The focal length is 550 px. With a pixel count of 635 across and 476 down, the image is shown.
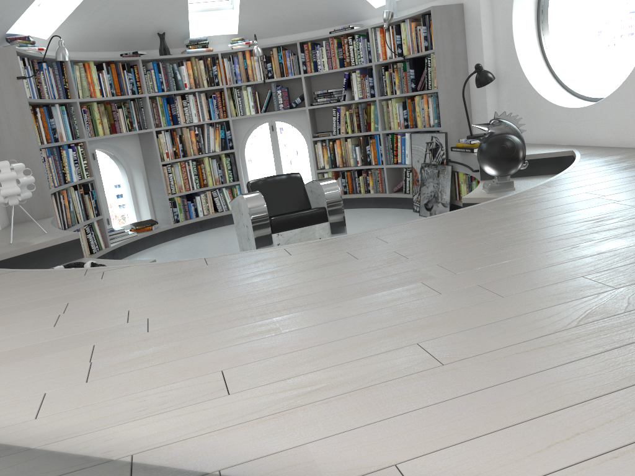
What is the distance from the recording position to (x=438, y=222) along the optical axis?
8.34 feet

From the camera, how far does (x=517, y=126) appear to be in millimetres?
3848

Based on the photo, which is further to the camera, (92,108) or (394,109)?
(394,109)

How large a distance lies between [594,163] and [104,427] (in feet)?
10.8

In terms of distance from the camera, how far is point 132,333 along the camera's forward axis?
5.58ft

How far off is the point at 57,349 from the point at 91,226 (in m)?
4.03

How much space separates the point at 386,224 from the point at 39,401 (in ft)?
14.9

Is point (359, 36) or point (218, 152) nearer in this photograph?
point (359, 36)

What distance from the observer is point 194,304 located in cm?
188

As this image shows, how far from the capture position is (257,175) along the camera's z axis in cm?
3153

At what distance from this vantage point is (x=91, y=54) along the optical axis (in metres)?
5.89

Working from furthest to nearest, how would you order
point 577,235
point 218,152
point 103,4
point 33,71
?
point 218,152
point 103,4
point 33,71
point 577,235

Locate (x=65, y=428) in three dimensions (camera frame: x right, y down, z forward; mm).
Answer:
(-548, 451, 1195)

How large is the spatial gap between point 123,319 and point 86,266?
1.61m

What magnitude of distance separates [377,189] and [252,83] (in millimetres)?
1960

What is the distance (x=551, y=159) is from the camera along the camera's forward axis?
426 cm

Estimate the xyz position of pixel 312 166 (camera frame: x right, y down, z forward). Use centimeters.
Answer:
(-7, -73, 723)

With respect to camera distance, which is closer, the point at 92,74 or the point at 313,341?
the point at 313,341

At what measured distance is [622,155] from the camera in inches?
143

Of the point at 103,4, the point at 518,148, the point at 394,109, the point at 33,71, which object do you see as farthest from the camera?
the point at 394,109

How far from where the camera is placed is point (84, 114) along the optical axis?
5.43 m

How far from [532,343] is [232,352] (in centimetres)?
75

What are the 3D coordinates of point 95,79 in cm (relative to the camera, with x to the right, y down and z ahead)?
(-225, -144, 558)
